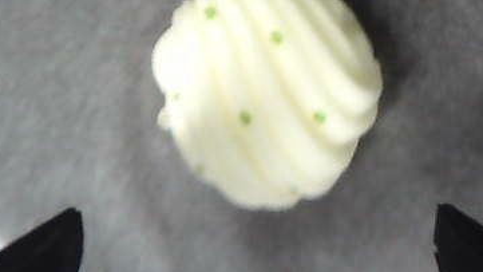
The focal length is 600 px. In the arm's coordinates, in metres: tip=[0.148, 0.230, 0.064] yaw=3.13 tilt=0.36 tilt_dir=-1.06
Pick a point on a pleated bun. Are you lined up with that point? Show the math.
Pleated bun: at (268, 86)
Going straight down, the gripper lands at: (275, 206)
Gap right in the picture: about -0.001 m
Gap up in the picture: about 0.028 m
Picture right, in the arm's axes = (cos(yaw), sin(yaw)) = (cos(3.13), sin(3.13)) = (-1.000, 0.012)
Picture up, in the arm's axes = (-sin(yaw), cos(yaw)) = (-0.012, -1.000)
Move = gap right * picture right + gap up * picture up = -0.001 * (-1.000, 0.012) + 0.028 * (-0.012, -1.000) = (0.001, -0.028) m
Target = tip + move = (0.148, 0.230) + (0.001, -0.028) = (0.149, 0.202) m
Length of the move = sqrt(0.001^2 + (-0.028)^2) = 0.028 m
Lined up (within 0.02 m)? 0.028 >= 0.02, so no
